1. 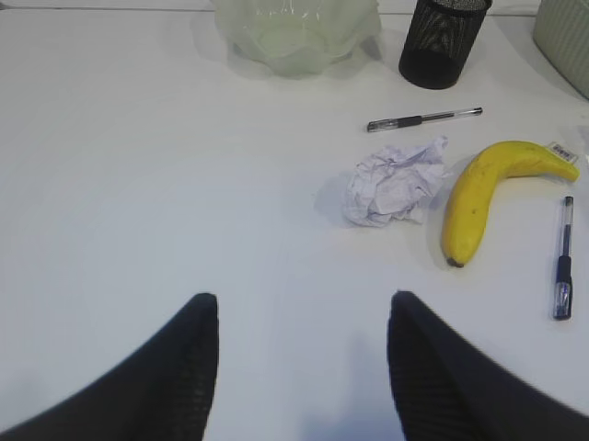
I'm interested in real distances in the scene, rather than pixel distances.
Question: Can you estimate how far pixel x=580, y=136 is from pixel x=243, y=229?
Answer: about 41.8 cm

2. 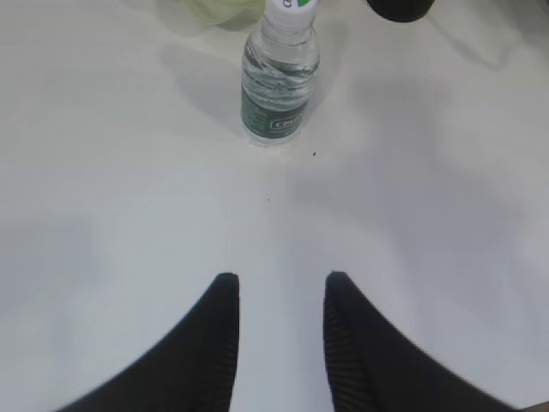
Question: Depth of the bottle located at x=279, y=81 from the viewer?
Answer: about 31.2 cm

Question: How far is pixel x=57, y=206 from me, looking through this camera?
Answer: about 38.4 cm

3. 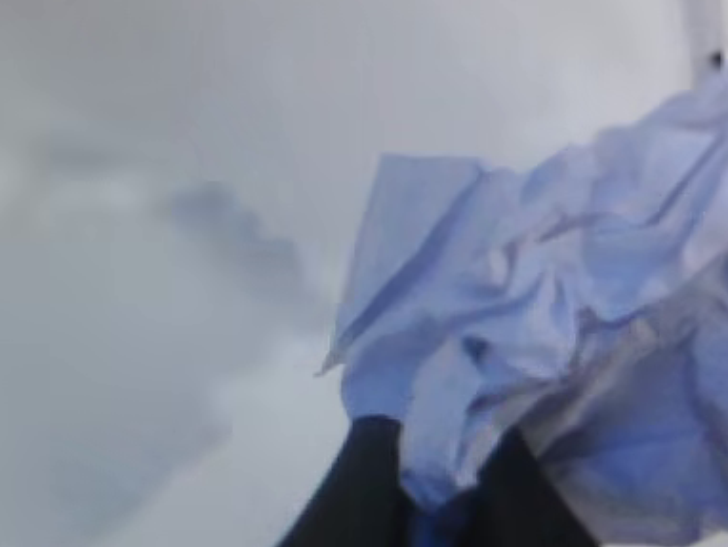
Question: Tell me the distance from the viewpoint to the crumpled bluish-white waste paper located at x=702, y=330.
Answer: about 10.5 cm

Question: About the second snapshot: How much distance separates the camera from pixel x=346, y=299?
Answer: about 10.0 cm

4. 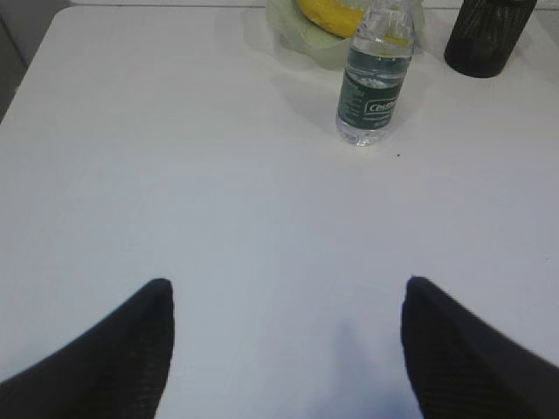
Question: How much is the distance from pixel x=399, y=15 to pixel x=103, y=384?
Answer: about 37.5 cm

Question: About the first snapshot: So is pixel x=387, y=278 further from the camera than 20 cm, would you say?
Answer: yep

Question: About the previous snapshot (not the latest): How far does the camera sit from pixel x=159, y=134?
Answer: about 22.8 cm

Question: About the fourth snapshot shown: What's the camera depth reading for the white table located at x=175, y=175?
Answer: about 44.1 cm

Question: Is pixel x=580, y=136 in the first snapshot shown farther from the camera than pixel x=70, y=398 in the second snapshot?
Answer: yep

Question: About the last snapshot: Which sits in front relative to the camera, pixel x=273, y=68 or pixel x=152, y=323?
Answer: pixel x=152, y=323

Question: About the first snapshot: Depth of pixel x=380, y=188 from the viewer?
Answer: about 41.4 cm

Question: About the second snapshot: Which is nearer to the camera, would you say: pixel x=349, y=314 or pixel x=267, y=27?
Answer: pixel x=349, y=314

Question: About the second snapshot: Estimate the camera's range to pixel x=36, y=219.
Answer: about 38.0 cm

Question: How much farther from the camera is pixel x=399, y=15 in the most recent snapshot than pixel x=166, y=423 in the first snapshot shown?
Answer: 29.3 cm

